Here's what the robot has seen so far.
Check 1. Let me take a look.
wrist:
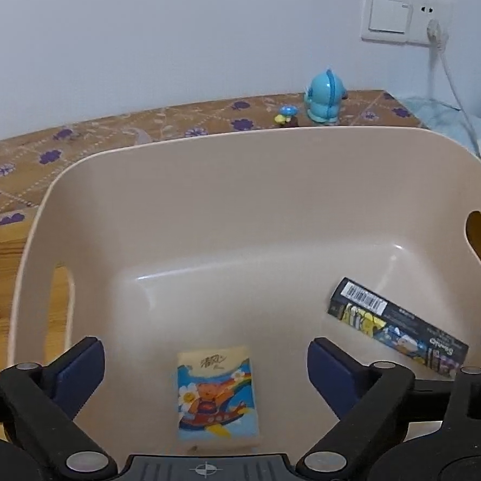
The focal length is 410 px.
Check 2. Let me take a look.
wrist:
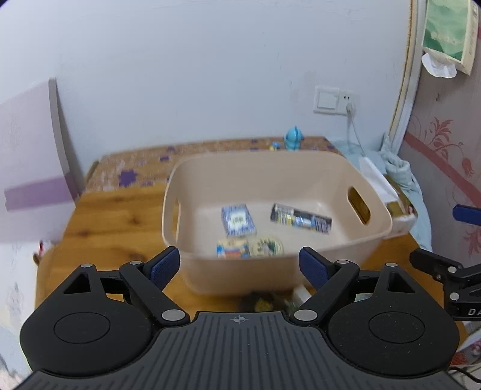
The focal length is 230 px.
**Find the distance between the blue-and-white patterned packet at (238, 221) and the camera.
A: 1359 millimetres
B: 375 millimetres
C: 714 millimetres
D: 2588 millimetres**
B

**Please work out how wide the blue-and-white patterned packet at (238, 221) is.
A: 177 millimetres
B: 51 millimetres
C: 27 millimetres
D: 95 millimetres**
B

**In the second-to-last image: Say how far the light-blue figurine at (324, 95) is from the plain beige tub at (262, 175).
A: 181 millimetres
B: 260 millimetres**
B

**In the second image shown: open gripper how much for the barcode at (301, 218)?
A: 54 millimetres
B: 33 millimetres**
B

